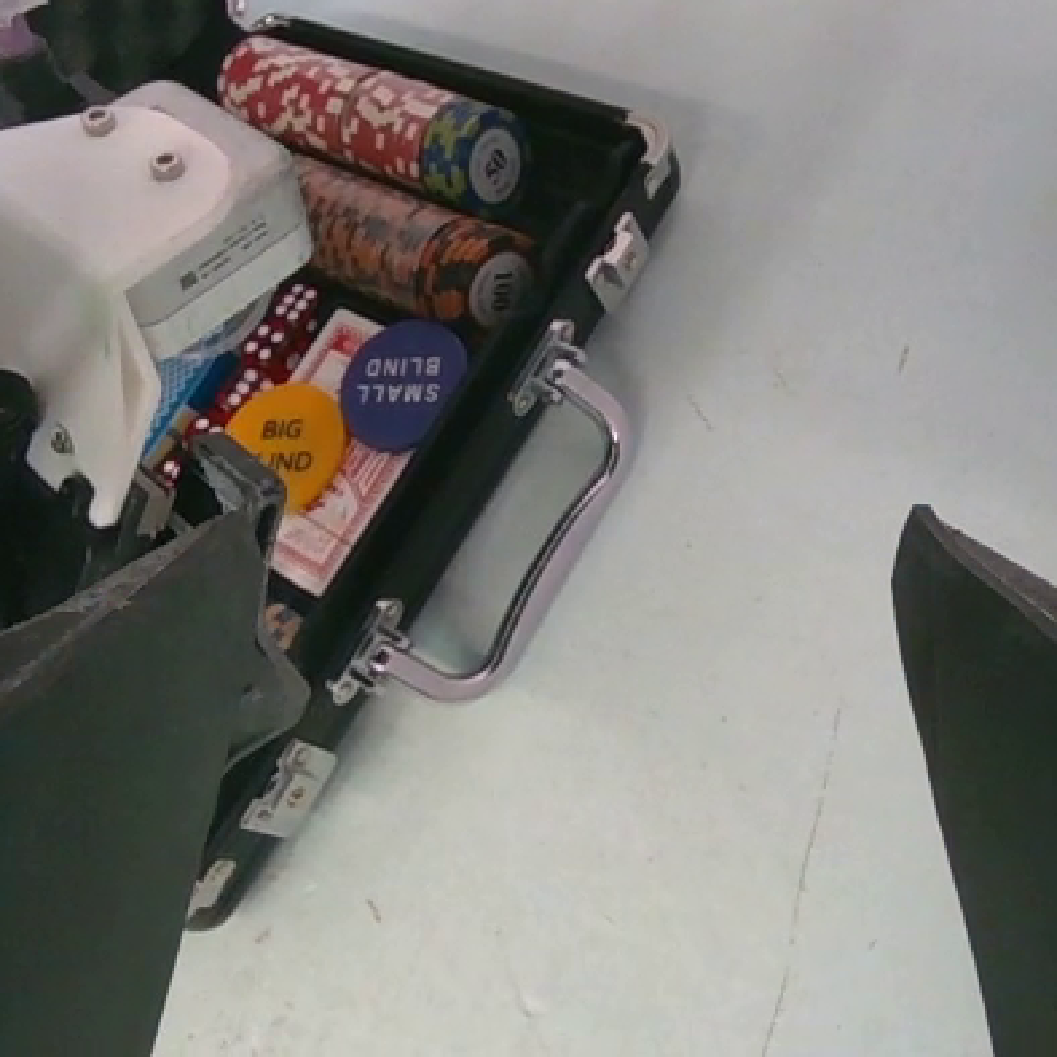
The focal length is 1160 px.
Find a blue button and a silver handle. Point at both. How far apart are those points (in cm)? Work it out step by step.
Blue button: pixel (403, 374), depth ≈ 38.9 cm
Silver handle: pixel (553, 384), depth ≈ 37.4 cm
Offset across the image ≈ 5.1 cm
Depth offset = 38.9 − 37.4 = 1.5 cm
Distance = √(offset across the image² + depth offset²) = √(5.1² + 1.5²) = 5.3 cm
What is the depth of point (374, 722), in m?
0.371
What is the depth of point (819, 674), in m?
0.334
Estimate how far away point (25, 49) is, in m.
0.210
